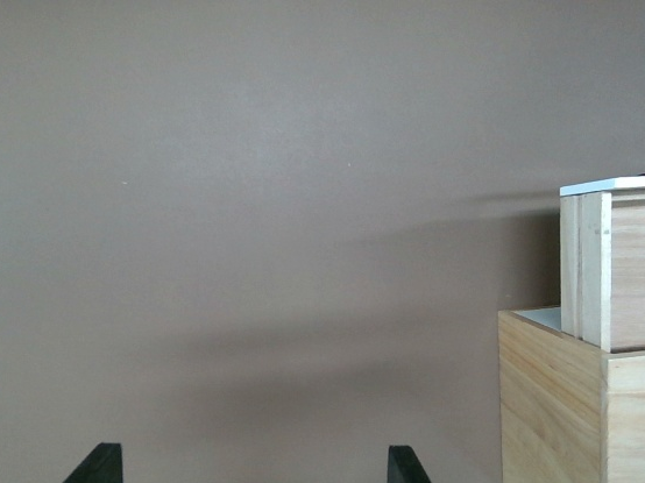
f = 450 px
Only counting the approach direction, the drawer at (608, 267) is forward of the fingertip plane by 231 millimeters.
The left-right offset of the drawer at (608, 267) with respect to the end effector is 291 millimeters right.
